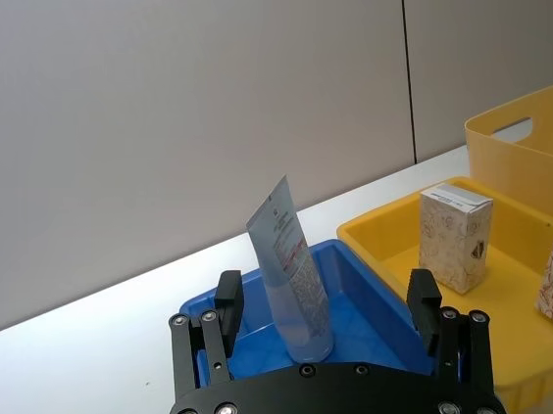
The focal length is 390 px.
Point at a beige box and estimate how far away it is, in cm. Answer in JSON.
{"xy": [455, 214], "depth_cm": 34.6}
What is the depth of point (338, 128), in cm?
55.8
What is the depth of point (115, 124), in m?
0.440
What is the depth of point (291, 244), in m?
0.284
